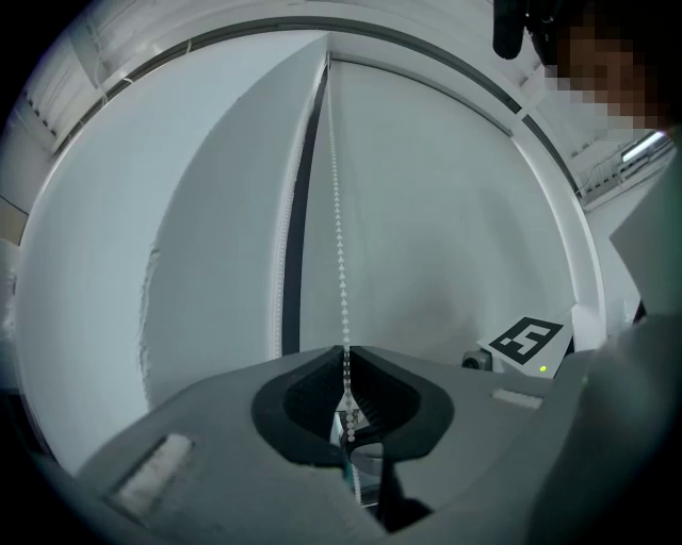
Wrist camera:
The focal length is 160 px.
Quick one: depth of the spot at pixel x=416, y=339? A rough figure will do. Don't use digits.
two hundred twenty-eight millimetres

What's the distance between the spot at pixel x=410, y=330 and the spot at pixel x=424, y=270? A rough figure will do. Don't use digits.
one hundred one millimetres

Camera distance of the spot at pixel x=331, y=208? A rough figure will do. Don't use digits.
two hundred sixty millimetres

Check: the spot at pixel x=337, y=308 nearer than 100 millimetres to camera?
no

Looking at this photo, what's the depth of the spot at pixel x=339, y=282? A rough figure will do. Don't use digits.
two hundred thirty-five millimetres

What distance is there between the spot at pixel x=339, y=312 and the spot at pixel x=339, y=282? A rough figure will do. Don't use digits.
forty-three millimetres

